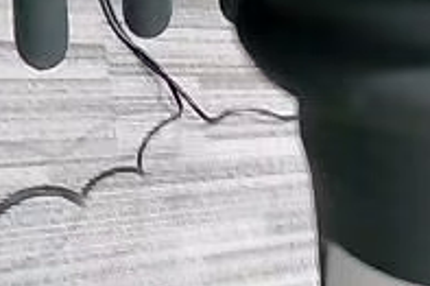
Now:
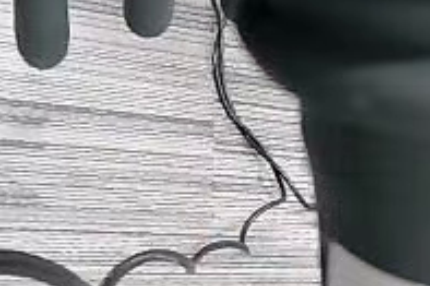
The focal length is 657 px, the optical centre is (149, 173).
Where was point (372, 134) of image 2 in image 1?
on the gripper
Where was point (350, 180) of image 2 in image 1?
on the gripper
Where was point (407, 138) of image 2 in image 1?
on the gripper
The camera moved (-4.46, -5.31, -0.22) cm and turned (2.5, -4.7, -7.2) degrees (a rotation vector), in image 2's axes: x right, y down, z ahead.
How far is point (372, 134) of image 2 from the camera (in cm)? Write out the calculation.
Match in image 1: it moves with the camera, so can't triangulate
Depth ≈ 6.6 cm
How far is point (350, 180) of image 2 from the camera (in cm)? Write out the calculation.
Match in image 1: it moves with the camera, so can't triangulate
Depth ≈ 7.0 cm
